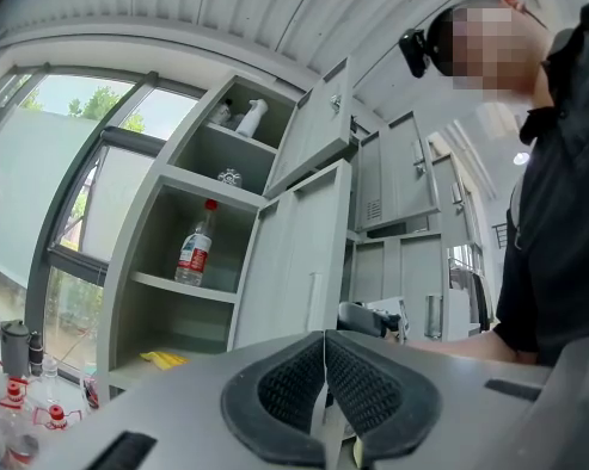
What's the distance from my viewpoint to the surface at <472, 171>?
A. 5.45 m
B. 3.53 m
B
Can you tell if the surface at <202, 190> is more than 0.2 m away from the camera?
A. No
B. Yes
B
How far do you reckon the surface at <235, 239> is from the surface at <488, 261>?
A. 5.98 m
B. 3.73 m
A
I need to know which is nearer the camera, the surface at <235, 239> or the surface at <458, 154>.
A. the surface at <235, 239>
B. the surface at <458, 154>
A
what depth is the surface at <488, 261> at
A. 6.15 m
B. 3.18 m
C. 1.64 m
B
